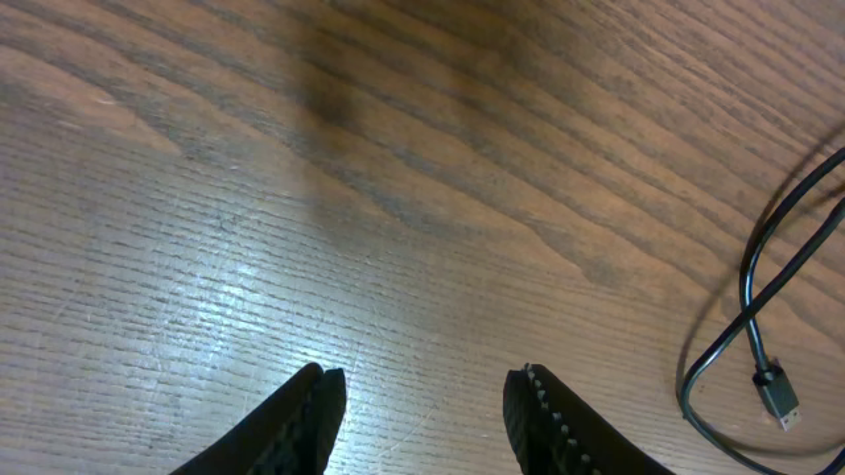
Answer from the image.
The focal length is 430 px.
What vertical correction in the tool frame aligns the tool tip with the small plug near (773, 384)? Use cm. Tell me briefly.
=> Move 9.7 centimeters down.
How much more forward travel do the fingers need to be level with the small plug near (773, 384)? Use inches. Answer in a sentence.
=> The approach depth from the fingertips to the small plug near (773, 384) is about 3.9 inches.
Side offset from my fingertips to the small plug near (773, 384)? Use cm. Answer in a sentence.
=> Centering the tool tip on the small plug near (773, 384) calls for a sideways translation of 18.6 centimeters to the right.
